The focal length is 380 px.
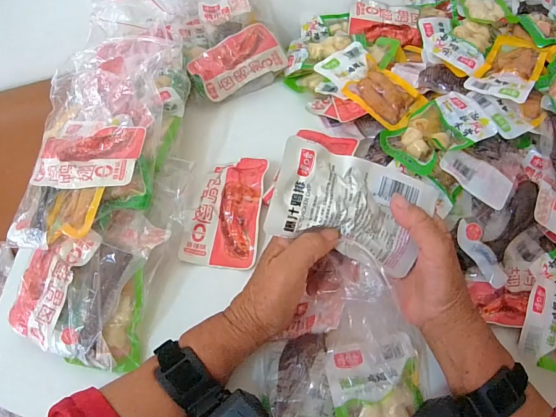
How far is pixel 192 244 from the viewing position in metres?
0.383

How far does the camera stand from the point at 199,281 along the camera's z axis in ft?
1.219

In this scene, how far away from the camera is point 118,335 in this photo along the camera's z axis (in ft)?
1.056

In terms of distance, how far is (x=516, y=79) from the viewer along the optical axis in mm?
371

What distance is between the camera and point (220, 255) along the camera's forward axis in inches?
14.88

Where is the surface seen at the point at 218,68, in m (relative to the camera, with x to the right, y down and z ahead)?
(-0.079, -0.195, 0.496)

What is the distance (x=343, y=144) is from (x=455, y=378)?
0.957ft

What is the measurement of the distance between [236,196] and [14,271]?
0.286m

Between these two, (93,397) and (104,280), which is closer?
(93,397)

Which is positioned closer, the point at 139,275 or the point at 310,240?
the point at 310,240

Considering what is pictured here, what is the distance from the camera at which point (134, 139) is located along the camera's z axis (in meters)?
0.373

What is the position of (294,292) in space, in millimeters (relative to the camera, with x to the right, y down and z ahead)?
(12, 60, 265)

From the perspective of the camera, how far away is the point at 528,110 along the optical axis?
1.208ft

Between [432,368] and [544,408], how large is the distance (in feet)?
0.380

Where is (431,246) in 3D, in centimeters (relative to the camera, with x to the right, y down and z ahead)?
(11.7, 2.7, 27.0)

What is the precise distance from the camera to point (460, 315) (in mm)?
266

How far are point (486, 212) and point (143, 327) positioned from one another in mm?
365

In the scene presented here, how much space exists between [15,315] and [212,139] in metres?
0.320

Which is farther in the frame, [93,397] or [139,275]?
[139,275]

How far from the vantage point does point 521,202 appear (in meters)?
0.343

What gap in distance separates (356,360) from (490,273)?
0.162 m
